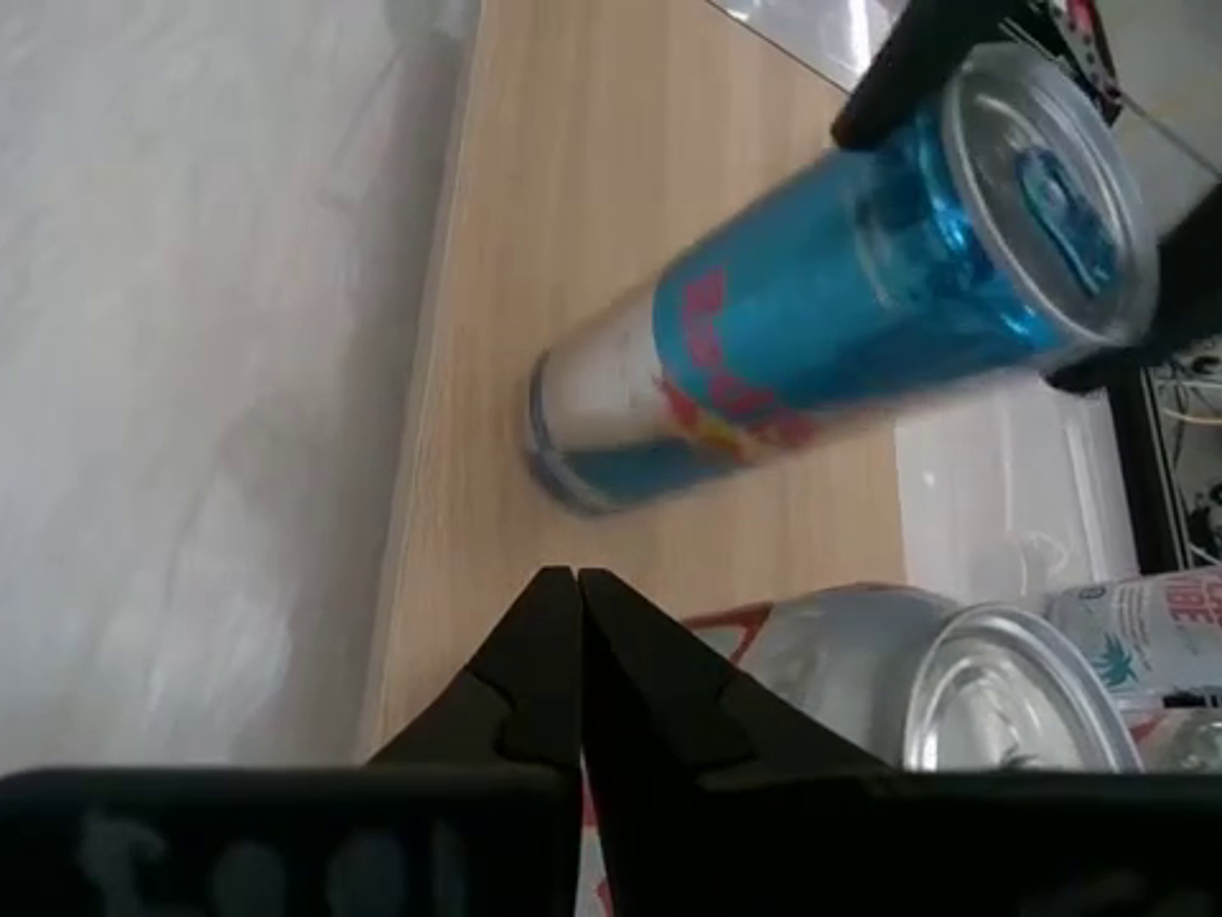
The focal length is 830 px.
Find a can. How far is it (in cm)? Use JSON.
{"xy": [938, 263], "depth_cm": 13.8}
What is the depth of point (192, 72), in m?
0.267
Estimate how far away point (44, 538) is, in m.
0.207
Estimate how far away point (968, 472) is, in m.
0.428
